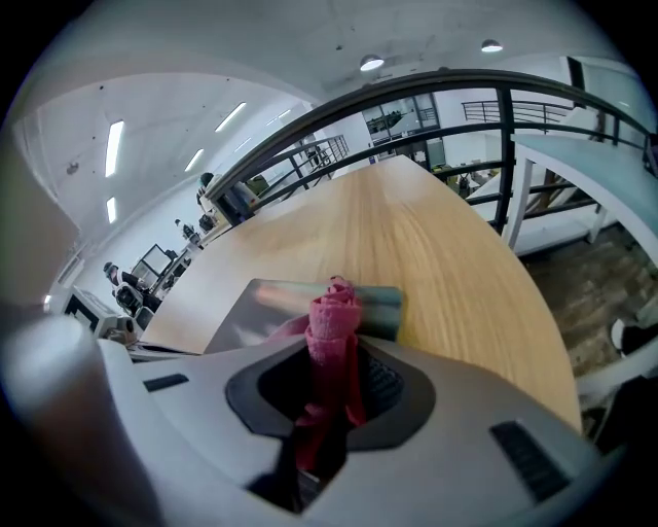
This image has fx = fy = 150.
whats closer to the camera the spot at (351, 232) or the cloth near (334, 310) the cloth near (334, 310)
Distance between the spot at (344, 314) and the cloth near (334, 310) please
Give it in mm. approximately 6 mm
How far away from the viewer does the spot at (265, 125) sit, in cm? approximately 345.6 cm
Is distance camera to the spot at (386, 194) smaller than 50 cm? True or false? true
